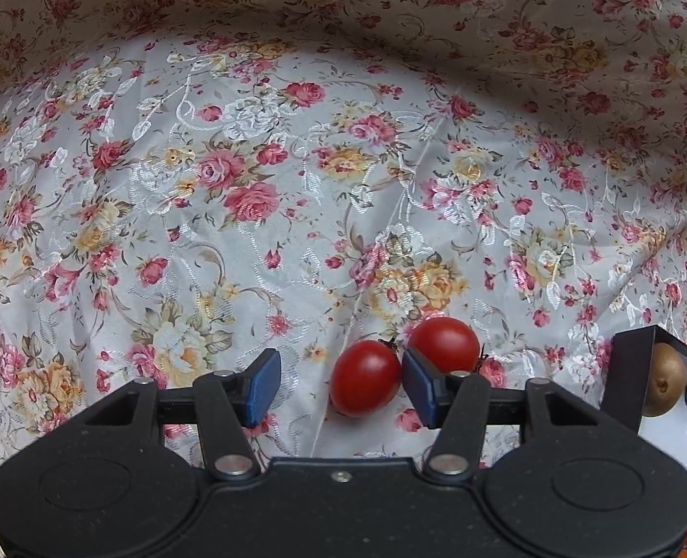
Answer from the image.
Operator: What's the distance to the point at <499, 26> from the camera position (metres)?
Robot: 0.201
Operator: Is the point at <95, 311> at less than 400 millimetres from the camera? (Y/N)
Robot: Y
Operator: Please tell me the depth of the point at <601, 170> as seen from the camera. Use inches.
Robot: 9.6
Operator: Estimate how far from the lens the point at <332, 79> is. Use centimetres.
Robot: 22.5
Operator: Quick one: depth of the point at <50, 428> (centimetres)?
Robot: 14.1
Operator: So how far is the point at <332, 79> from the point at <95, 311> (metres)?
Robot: 0.209
